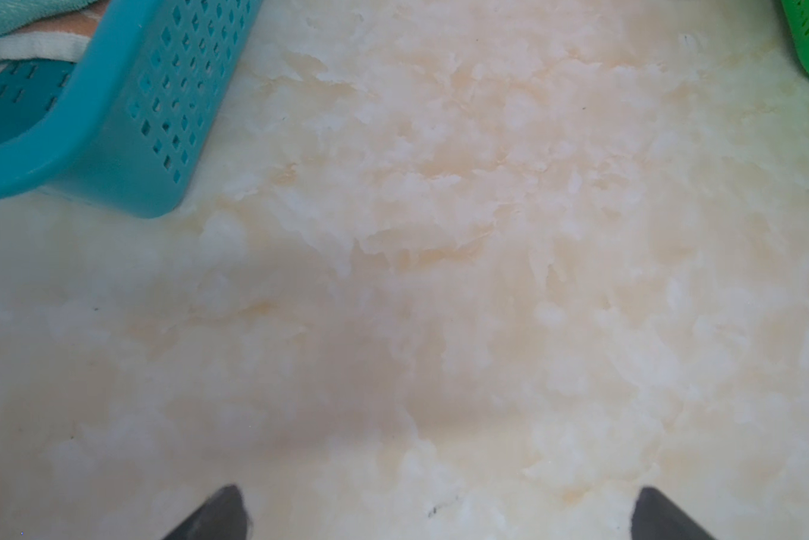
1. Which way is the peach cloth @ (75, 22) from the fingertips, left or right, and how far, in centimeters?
Left by 19.0 cm
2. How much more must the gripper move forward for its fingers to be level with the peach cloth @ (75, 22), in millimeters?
190 mm
